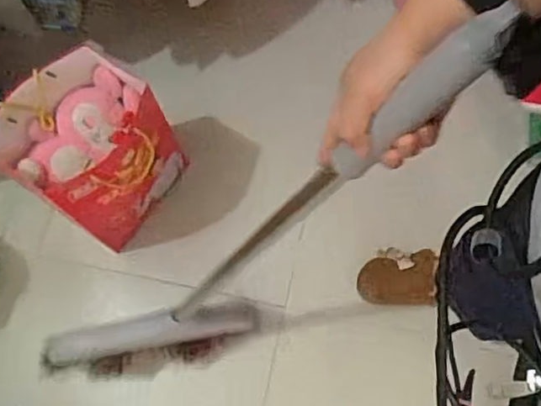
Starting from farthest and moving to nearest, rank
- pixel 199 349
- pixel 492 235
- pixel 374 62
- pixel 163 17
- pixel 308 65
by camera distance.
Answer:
1. pixel 308 65
2. pixel 163 17
3. pixel 199 349
4. pixel 374 62
5. pixel 492 235

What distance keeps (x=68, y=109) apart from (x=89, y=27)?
1.699 ft

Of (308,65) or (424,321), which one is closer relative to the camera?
(424,321)

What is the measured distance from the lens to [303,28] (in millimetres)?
1476

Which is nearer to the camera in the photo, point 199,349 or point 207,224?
point 199,349

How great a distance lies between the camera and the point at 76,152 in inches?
41.89

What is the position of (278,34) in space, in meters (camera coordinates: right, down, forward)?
(0.021, -0.401, 1.477)

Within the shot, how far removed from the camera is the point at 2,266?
127.6 centimetres

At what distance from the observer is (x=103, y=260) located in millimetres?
1320

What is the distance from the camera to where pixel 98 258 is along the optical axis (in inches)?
51.79

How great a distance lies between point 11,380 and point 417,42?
1.139 meters

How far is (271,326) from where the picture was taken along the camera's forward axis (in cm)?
122.6

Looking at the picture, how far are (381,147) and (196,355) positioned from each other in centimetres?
83.9

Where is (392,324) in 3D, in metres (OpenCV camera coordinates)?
(0.252, 0.251, 1.267)

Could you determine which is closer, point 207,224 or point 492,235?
point 492,235

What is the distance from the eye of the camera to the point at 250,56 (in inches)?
58.27

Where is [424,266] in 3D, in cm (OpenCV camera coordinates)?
(30.5, 12.7, 121.0)

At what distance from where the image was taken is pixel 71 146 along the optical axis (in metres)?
1.074

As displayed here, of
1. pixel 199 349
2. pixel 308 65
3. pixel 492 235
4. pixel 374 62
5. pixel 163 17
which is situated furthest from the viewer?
pixel 308 65

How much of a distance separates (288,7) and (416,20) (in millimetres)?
1078

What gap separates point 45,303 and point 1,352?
0.120 m

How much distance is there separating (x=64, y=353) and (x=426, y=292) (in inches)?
26.39

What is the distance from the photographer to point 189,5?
1349mm
